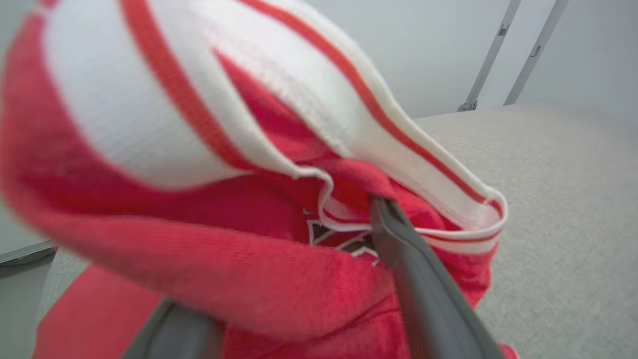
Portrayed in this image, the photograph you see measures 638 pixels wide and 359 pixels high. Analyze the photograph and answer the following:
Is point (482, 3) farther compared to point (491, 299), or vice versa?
point (482, 3)

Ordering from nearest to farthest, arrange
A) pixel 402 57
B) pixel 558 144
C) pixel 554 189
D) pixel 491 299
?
pixel 491 299 < pixel 554 189 < pixel 558 144 < pixel 402 57

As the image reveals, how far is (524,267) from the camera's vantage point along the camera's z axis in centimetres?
19.3

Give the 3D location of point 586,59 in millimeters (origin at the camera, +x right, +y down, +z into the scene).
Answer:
(737, -330, 661)

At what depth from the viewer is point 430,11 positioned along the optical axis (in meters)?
0.628

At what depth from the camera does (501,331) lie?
15.5cm

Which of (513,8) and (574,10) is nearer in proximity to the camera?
(574,10)

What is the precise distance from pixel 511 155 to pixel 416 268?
0.362 metres

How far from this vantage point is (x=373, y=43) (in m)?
0.611

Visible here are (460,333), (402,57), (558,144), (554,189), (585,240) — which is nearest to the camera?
(460,333)

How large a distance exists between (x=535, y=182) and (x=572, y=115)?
1.500 feet

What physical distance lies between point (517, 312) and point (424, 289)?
0.157 meters

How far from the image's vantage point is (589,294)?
17.9 cm

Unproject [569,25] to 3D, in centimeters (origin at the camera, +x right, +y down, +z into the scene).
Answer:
(70.5, -43.3, 67.5)

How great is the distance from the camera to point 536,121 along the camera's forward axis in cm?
48.4

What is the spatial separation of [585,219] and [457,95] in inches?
30.43

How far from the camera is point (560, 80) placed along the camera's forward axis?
72.9 cm

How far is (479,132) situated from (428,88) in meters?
0.464

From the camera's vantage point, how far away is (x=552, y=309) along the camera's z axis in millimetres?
168

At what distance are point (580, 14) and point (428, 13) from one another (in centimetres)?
43.8

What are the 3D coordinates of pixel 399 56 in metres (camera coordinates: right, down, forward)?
(0.211, -0.326, 0.671)

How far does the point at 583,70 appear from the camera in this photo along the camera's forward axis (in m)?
0.674

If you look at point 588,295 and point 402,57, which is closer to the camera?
point 588,295
